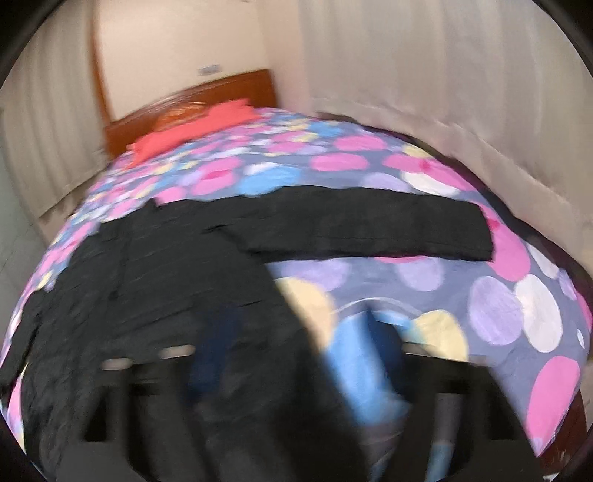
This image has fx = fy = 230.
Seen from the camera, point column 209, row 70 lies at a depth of 128 cm.
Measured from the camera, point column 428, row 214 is 28 cm away.
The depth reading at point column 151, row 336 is 19 cm.
